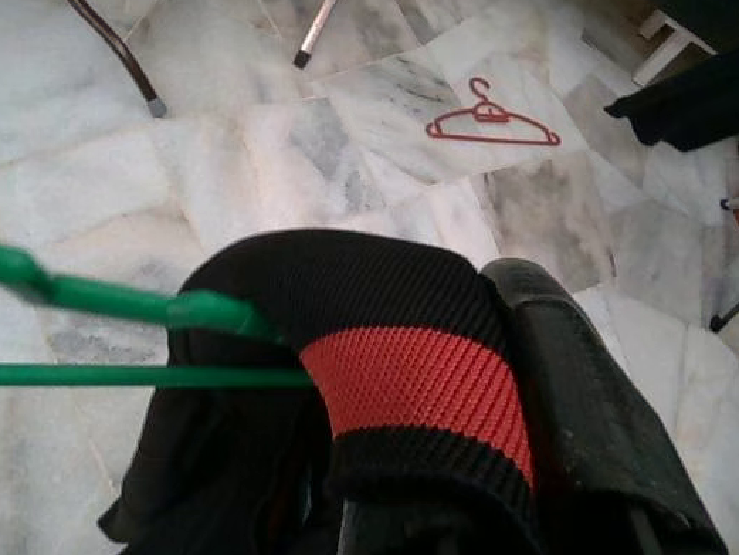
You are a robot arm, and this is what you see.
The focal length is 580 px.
**I'd like to know which is nearer the camera: the surface at 57,205 or the surface at 213,100.**
The surface at 57,205

**Give the 3D distance separating the surface at 57,205 and the surface at 162,159.**
174 mm

**Looking at this photo, what's the depth of the surface at 162,159?**
940 mm

**Please report the distance between the lens and the surface at 206,104.**
1014 mm

**what depth is the surface at 322,209 at**
1007 mm

**What distance is the surface at 166,27 from the camera at?**
1053 mm

